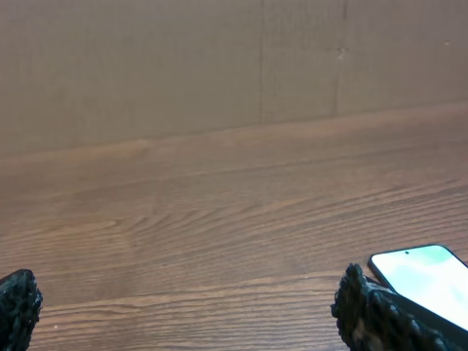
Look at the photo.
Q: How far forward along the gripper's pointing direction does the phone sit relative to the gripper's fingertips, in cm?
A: 14.1 cm
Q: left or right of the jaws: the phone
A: right
